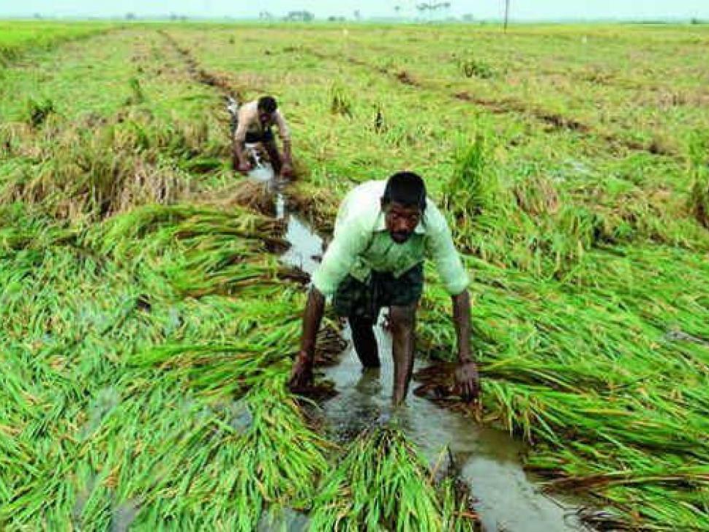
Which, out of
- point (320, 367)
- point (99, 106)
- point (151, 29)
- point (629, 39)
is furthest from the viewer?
point (151, 29)

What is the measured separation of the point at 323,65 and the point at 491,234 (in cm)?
1564

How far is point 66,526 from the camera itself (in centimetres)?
232

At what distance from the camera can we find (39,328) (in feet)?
12.0

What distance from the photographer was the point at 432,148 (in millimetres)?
8148

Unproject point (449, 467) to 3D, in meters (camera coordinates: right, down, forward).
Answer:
(0.41, 0.87, 2.78)

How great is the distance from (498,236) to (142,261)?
2625 millimetres

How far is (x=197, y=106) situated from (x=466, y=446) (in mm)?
8667

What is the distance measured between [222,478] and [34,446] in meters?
0.83

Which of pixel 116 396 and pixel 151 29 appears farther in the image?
pixel 151 29

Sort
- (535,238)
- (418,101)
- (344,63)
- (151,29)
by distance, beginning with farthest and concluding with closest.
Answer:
(151,29) > (344,63) > (418,101) > (535,238)

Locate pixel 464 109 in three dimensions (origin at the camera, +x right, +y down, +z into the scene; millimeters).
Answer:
(1918, -2734, 11262)

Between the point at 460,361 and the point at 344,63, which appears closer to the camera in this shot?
the point at 460,361

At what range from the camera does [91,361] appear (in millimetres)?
3326

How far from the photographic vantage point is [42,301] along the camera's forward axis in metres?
3.92

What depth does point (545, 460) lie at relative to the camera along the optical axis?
2738 millimetres

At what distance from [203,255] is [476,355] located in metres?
2.10

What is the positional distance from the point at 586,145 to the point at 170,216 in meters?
5.81

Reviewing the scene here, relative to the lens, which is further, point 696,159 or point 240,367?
point 696,159

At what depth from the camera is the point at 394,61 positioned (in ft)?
68.4

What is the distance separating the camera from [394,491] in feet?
8.07

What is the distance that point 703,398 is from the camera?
2983 millimetres

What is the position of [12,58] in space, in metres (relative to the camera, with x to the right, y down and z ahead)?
(-10.53, -6.41, 20.46)
